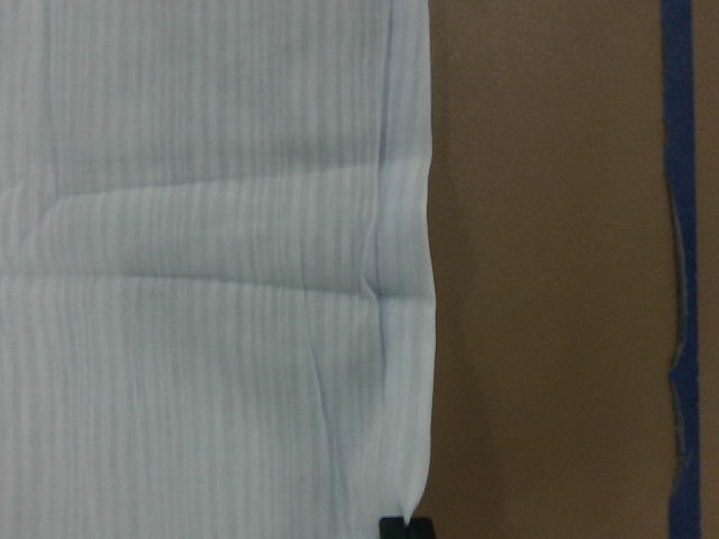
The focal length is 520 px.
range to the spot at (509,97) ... 16.9 centimeters
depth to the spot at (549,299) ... 16.8 centimeters
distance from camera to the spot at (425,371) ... 17.0 centimeters
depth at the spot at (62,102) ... 17.7 centimeters
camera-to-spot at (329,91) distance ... 17.2 centimeters
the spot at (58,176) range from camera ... 17.7 centimeters
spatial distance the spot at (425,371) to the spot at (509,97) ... 9.3 centimeters
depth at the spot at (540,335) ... 16.8 centimeters
